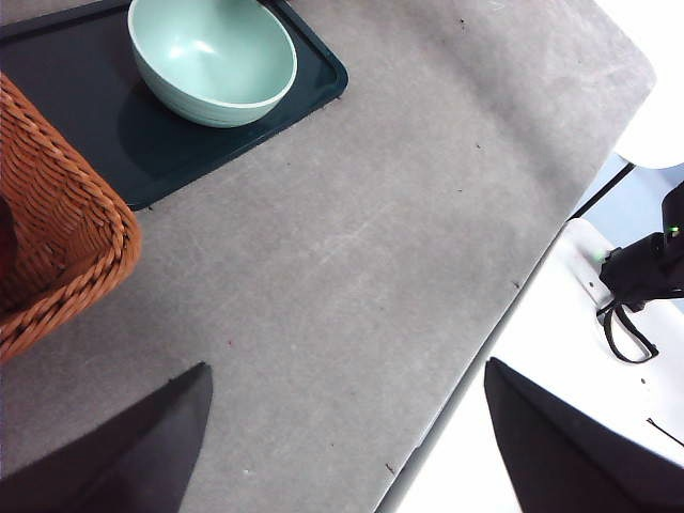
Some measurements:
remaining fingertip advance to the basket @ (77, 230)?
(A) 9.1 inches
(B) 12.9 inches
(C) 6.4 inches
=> (C)
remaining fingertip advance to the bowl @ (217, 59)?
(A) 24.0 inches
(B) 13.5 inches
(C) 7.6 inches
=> (B)
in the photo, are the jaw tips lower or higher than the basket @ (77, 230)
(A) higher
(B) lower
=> (B)
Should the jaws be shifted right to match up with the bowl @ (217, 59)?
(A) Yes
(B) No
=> (B)
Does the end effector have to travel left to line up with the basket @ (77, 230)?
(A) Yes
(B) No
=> (A)
